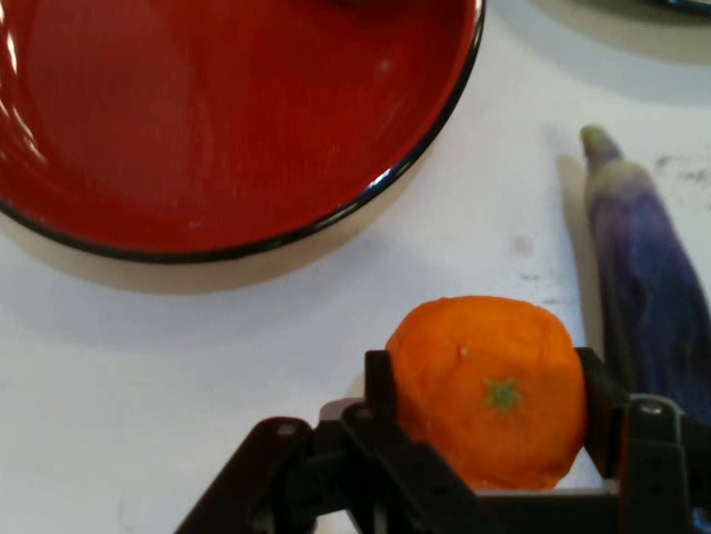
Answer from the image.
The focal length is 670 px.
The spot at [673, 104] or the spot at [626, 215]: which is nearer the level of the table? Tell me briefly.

It's the spot at [673, 104].

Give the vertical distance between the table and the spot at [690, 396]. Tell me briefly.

It's 2.9 centimetres up.

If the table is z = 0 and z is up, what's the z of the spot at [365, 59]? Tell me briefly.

Its height is 0.0 centimetres.

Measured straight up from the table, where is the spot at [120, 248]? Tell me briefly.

Its height is 3.3 centimetres.

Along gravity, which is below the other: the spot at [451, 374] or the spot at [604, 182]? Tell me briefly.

It's the spot at [604, 182].

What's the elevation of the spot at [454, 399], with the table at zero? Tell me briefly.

It's 11.5 centimetres up.

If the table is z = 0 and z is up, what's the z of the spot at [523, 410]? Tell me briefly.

Its height is 11.4 centimetres.

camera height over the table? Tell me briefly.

It's 27.5 centimetres up.

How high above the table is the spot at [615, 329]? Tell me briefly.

Its height is 1.6 centimetres.

